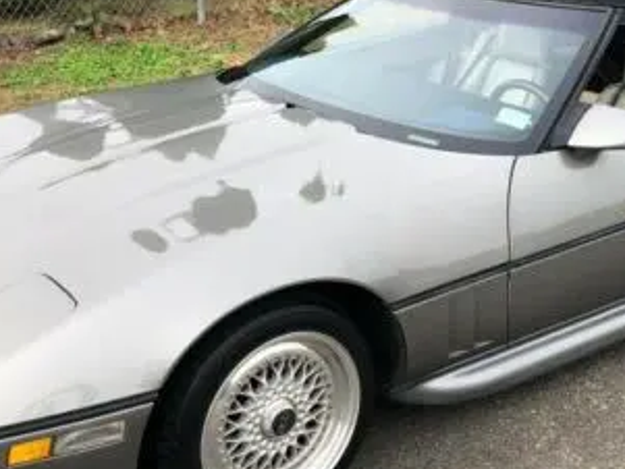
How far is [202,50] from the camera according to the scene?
25.6 ft

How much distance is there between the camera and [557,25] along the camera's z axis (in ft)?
11.6

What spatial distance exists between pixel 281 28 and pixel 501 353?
5.71 m

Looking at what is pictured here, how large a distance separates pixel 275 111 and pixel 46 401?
1.45 metres

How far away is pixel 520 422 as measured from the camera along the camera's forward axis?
3415 mm

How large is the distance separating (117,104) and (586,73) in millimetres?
1612

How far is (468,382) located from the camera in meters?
3.16

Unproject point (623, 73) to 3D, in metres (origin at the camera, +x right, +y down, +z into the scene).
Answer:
(1.09, -0.57, 3.85)

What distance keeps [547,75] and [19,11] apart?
5832 mm

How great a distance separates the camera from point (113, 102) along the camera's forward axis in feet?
12.8

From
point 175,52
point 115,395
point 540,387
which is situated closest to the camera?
point 115,395

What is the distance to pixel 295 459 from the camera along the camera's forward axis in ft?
9.64

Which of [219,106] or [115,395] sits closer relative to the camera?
[115,395]

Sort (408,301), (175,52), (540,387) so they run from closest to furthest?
(408,301) < (540,387) < (175,52)

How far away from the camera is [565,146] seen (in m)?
3.27

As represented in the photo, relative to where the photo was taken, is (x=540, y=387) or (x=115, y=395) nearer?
(x=115, y=395)

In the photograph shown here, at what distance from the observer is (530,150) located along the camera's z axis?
10.6 feet

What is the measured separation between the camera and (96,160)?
10.8 ft

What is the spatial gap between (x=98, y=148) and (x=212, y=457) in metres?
1.12

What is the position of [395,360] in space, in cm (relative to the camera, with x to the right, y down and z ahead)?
(23, 35, 304)

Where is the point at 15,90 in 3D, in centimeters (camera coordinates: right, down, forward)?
(-183, -89, 679)

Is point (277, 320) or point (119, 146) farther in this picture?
point (119, 146)

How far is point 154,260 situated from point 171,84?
159 cm
